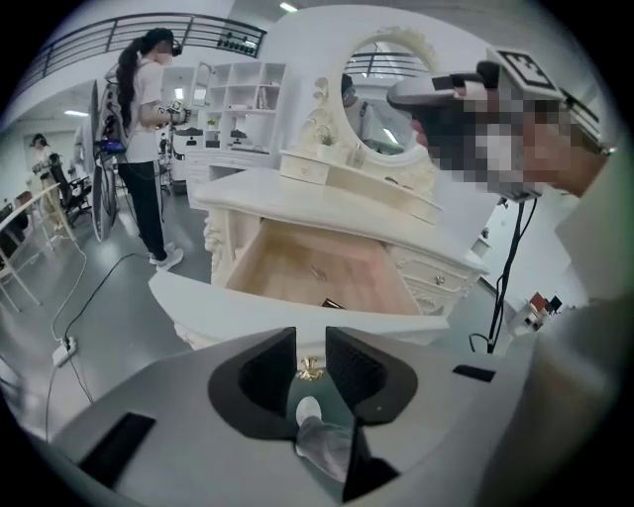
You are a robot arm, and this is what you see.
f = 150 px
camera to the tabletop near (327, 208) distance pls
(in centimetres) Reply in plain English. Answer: From the viewpoint of this photo, the tabletop near (327, 208) is 33.7 cm away.
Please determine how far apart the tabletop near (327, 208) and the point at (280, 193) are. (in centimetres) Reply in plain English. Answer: distance from the tabletop near (327, 208) to the point at (280, 193) is roughly 11.9 cm
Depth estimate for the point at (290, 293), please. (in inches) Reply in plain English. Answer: The point at (290, 293) has a depth from the camera of 11.2 in.
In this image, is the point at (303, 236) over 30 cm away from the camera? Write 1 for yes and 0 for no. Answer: 1
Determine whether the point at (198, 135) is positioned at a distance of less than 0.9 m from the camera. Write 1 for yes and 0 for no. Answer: 0
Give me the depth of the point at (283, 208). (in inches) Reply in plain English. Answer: The point at (283, 208) lies at roughly 10.8 in from the camera.
